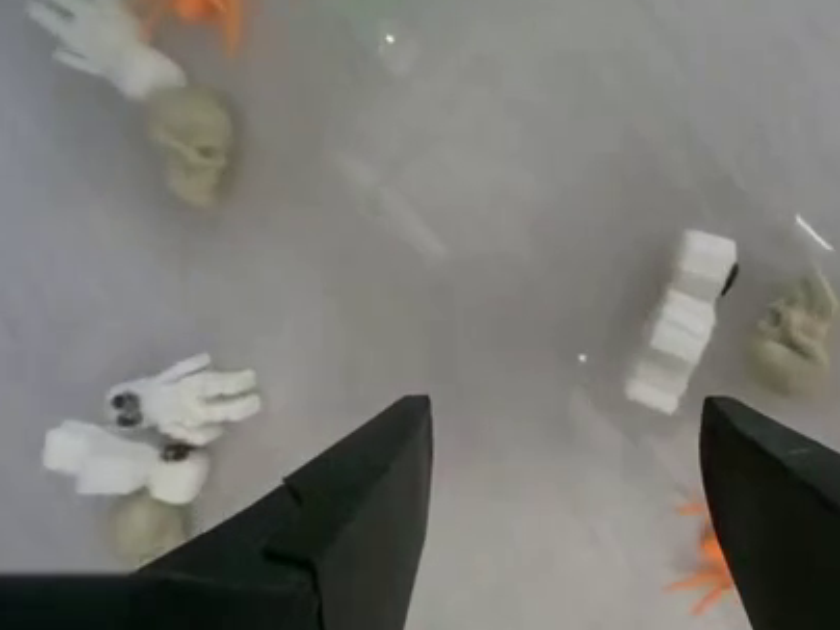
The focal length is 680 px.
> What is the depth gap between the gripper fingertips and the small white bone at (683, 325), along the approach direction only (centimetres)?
3.3 cm.
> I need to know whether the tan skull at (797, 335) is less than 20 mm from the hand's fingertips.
No.
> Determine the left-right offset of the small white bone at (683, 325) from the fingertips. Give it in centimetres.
2.3 cm to the right.
